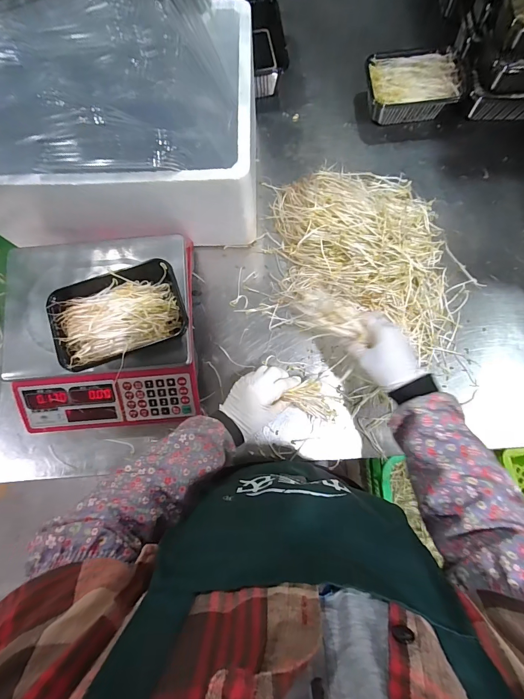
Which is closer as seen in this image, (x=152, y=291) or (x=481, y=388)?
(x=152, y=291)

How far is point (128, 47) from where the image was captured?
43.4cm

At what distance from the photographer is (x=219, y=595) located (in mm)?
241

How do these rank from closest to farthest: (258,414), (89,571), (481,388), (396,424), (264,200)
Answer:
(89,571) → (396,424) → (258,414) → (481,388) → (264,200)

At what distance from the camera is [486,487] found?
0.356 m

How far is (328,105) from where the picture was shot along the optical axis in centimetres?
71.3

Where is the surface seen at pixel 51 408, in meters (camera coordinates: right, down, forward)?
(-0.355, 0.100, 0.566)

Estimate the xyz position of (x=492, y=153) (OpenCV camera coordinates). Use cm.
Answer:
(47.3, -40.2, 68.7)

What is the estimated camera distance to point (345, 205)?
0.609 meters

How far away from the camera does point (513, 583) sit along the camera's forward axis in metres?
0.295

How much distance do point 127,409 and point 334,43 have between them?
86.5 centimetres

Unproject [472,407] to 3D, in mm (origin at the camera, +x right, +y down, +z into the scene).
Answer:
(379, 104, 603)

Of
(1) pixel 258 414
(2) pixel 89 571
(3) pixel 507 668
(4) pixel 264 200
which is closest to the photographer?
(3) pixel 507 668

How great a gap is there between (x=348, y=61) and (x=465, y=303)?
57.6 centimetres

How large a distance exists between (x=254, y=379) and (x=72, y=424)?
335 millimetres

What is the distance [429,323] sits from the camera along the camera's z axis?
0.611 m

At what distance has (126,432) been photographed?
1.962 ft

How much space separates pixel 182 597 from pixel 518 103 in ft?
3.103

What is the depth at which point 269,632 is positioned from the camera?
0.216 m

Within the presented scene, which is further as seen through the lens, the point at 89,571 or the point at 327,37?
the point at 327,37

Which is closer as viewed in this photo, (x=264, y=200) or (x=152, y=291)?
(x=152, y=291)

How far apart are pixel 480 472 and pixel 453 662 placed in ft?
0.689

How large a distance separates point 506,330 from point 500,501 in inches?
15.44
